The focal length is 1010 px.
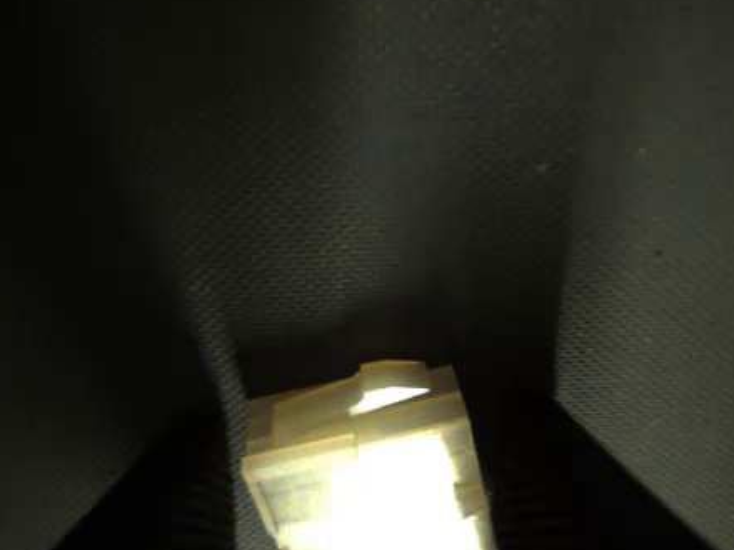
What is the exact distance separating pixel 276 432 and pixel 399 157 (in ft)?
0.115

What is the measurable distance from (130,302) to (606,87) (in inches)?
2.22

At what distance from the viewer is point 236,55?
10.1 centimetres

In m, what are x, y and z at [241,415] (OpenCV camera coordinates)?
(-0.015, 0.017, 0.123)

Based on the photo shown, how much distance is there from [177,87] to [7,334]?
3.6 cm

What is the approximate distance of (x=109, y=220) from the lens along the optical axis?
0.356 feet

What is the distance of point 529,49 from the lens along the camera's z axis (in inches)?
4.04

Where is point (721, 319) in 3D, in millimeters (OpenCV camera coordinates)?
(42, 5, 121)

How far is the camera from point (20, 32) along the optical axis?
3.85 inches

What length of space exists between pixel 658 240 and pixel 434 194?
0.026 m

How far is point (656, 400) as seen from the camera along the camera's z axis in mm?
127

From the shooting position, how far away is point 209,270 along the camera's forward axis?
113 millimetres

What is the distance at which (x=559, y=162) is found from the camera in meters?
0.109

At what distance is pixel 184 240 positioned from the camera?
0.111 meters

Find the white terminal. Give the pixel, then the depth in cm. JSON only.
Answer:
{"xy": [367, 497], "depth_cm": 11.6}
